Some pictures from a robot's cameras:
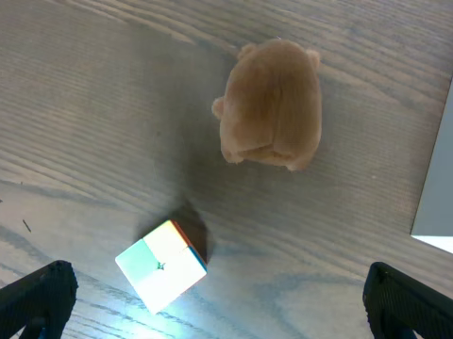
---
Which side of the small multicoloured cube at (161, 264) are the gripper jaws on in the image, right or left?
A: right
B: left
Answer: A: right
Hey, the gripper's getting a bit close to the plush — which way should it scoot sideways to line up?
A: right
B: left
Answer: A: right
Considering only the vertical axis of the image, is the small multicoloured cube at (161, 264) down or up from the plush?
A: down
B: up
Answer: A: down
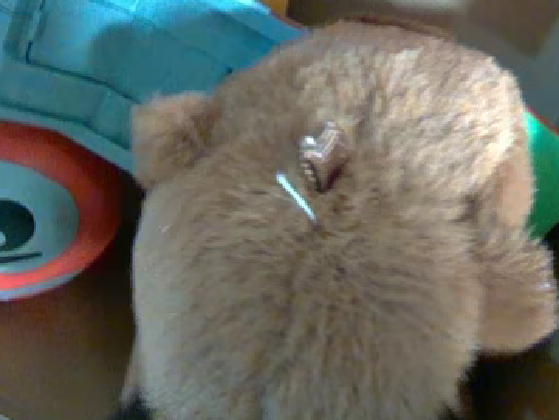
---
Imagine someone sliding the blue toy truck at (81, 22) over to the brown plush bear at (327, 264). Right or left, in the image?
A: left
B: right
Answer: B: right
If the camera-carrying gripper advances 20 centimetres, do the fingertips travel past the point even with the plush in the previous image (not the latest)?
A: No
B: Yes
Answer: B: Yes
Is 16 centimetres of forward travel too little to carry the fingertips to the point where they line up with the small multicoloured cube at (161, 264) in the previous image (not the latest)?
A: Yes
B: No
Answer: B: No
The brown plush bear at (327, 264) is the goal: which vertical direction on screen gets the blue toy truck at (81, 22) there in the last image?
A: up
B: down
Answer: B: down
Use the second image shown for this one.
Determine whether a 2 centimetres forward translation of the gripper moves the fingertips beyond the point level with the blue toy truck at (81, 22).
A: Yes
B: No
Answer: B: No
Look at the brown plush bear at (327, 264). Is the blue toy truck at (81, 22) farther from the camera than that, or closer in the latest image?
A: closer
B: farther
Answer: B: farther
